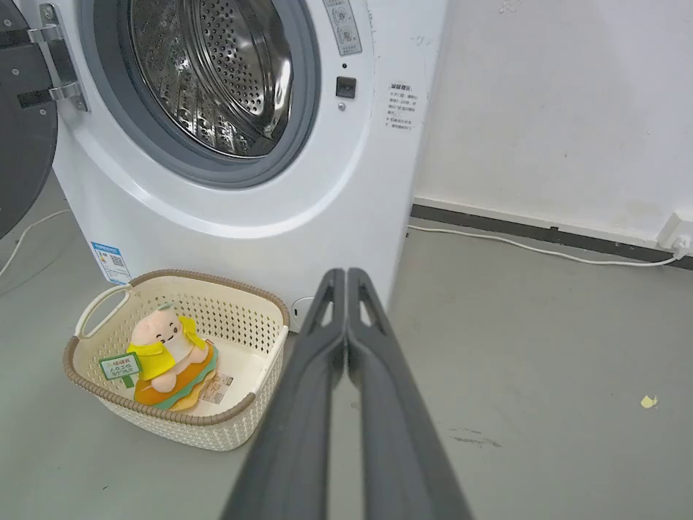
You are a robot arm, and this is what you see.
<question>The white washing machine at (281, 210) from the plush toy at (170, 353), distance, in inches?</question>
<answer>10.8 in</answer>
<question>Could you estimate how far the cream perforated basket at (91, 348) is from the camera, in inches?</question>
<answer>20.9 in</answer>
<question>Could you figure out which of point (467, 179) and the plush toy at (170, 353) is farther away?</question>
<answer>Point (467, 179)</answer>
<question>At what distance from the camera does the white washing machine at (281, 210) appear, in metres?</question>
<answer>0.539 m</answer>
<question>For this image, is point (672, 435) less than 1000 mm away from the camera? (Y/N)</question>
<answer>Y</answer>
